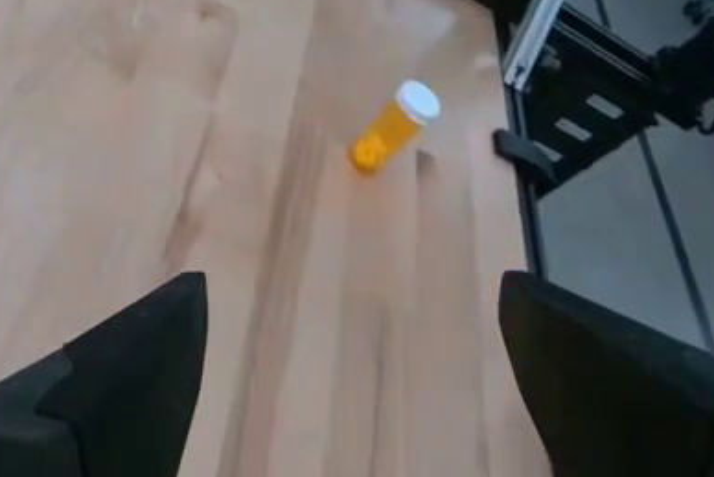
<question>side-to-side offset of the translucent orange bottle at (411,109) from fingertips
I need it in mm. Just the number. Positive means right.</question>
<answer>49</answer>
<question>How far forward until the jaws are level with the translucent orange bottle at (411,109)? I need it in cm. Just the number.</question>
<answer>23</answer>
